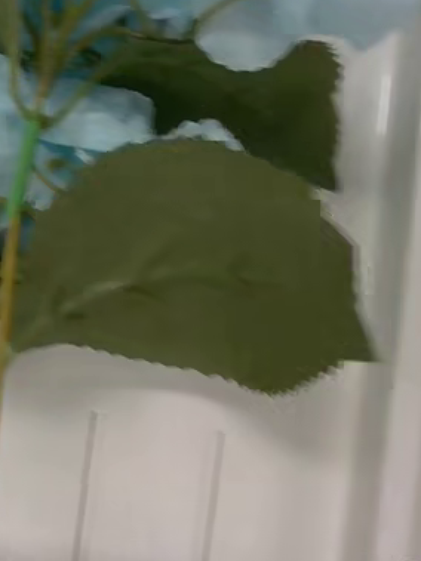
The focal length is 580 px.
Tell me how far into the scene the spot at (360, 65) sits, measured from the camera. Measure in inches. The depth is 9.6 inches.
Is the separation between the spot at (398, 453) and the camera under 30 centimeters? yes
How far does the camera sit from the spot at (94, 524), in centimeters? Looks like 22.8 centimeters.
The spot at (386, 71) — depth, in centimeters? Maybe 24.3 centimeters.
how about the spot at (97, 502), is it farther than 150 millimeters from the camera yes
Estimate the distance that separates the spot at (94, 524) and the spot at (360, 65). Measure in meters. Around 0.217 meters.
